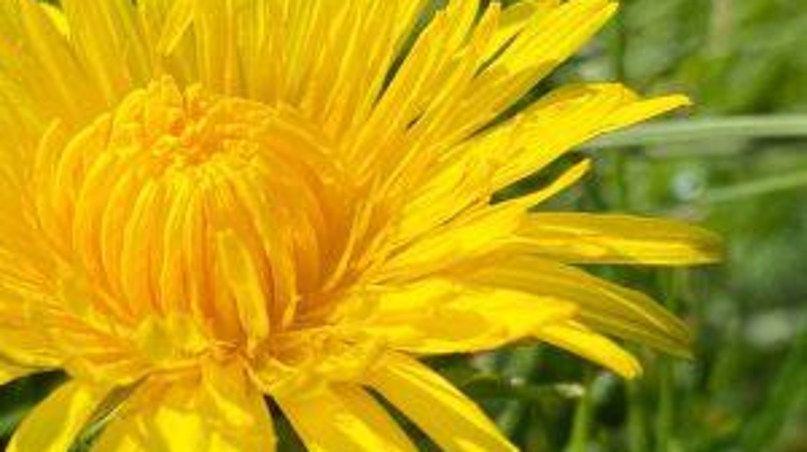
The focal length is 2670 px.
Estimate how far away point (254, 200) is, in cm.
11.9
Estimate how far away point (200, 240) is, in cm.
11.8
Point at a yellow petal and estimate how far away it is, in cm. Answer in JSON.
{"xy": [525, 146], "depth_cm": 11.8}
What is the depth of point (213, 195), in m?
0.119
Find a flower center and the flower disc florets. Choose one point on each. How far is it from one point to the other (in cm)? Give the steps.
Flower center: at (197, 219), depth ≈ 11.9 cm
Flower disc florets: at (238, 232), depth ≈ 11.9 cm
Gap in the image plane ≈ 0.2 cm
Depth gap = 11.9 - 11.9 = 0.0 cm
Straight-line distance = sqrt(gap in the image plane^2 + depth gap^2) = sqrt(0.2^2 + 0.0^2) = 0.2 cm
